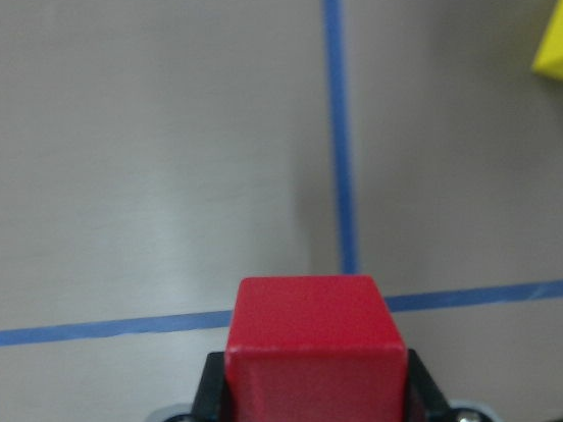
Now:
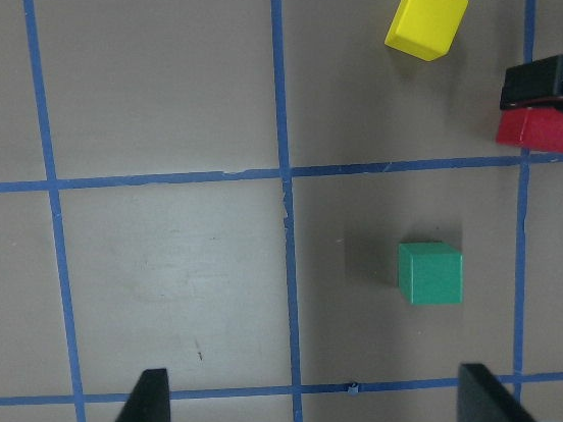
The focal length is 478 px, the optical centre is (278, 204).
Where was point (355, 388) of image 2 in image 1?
out of view
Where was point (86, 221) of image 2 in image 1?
[28, 395]
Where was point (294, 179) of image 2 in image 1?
hidden
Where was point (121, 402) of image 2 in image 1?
out of view
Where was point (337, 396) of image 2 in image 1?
out of view
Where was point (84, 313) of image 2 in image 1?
out of view
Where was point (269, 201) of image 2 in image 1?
hidden
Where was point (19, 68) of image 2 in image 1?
out of view
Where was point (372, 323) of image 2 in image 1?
out of view
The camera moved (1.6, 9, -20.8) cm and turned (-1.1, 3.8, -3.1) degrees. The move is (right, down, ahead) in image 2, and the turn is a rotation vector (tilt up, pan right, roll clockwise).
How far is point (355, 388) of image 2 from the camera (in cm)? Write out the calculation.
In image 1: out of view, so can't triangulate
Estimated depth ≈ 53.4 cm
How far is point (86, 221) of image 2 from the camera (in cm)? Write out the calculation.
In image 1: (28, 395)
Lens distortion: small
With the camera's turn undone = (28, 395) rotated by (1.1, -3.8, 3.1) degrees = (-22, 377)
Shift in y = 377 - 221 = 156 px
Pixels from centre = 377 - 204 = 173 px
Depth = (focal length · move down - pixels from centre · move ahead) / shift = (478 · 9 - 173 · (-20.8)) / 156 = (4302 - (-3598.4)) / 156 = 7900.4 / 156 = 50.6 cm
